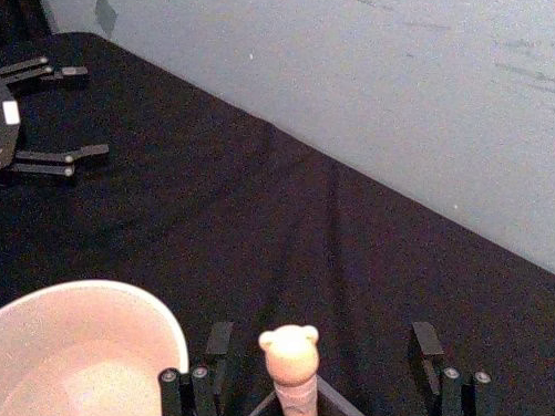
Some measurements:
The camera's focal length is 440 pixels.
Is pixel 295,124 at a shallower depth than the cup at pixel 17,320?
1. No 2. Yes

1

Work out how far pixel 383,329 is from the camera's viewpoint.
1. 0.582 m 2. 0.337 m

2

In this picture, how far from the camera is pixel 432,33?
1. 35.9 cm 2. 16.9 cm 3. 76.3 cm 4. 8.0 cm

1

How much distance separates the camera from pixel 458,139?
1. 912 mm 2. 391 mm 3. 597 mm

2

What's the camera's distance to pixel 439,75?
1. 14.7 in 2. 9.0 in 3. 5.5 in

1

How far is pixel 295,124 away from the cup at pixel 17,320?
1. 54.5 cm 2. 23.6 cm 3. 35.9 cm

3

